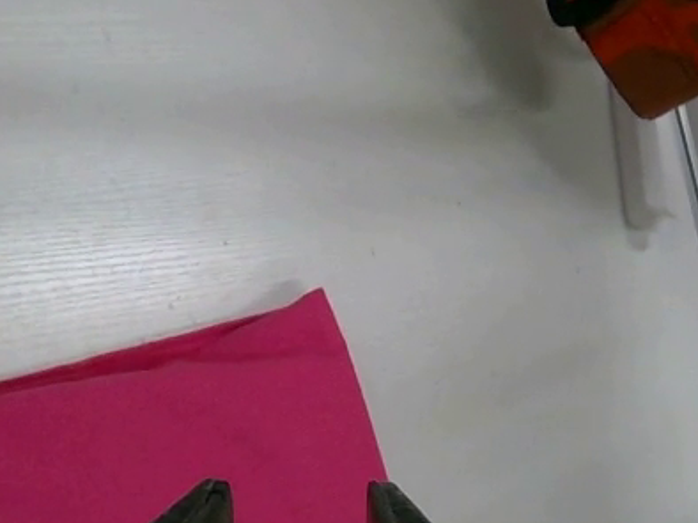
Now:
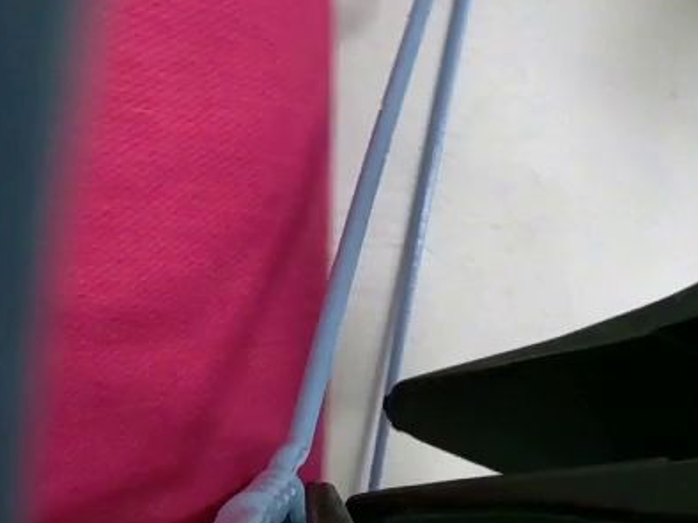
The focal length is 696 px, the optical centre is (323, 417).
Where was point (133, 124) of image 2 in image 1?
[303, 468]
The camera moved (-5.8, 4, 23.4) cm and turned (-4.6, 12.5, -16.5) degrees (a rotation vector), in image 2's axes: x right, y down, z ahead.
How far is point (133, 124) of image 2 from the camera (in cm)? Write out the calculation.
Match in image 1: (303, 468)
Lens distortion: small
Without the rotation = (303, 468) rotated by (4.6, -12.5, 16.5) degrees = (144, 383)
Shift in y = 383 − 124 = 259 px
Pixels from centre = 383 − 417 = -34 px
Depth = (focal length × move down − pixels from centre × move ahead) / shift = (696 × 4 − (-34) × 23.4) / 259 = (2784 − (-795.6)) / 259 = 3579.6 / 259 = 13.8 cm
